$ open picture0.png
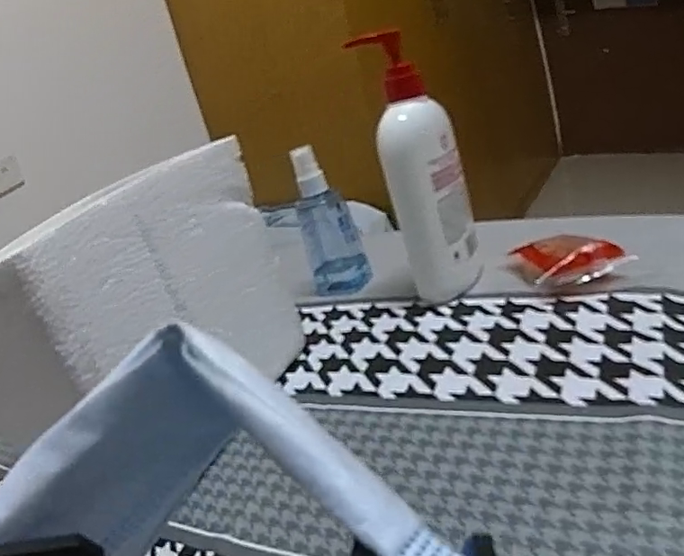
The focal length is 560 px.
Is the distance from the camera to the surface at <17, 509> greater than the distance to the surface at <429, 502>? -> Nope
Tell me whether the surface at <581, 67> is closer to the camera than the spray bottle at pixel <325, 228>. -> Nope
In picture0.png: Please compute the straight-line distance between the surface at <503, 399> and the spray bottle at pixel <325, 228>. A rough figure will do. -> 231mm
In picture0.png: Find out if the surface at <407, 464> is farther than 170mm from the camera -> Yep
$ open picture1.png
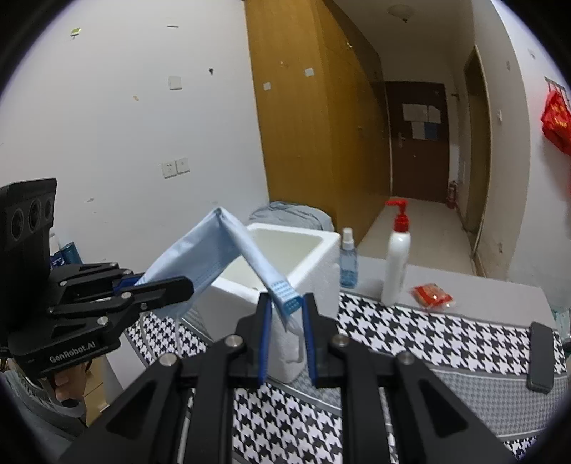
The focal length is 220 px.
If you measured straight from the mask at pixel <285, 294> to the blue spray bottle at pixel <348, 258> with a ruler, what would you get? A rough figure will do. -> 340mm
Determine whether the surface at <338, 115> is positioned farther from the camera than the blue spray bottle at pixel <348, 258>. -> Yep
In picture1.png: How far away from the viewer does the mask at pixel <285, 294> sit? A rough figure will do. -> 111mm
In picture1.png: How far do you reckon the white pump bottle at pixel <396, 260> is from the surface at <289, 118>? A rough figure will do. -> 1379mm
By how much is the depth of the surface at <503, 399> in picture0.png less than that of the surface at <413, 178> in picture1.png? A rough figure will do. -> 2858mm
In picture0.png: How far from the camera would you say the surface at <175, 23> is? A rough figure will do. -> 1603mm
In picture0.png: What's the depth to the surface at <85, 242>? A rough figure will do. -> 248mm
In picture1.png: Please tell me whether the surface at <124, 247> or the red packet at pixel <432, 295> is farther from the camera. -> The surface at <124, 247>
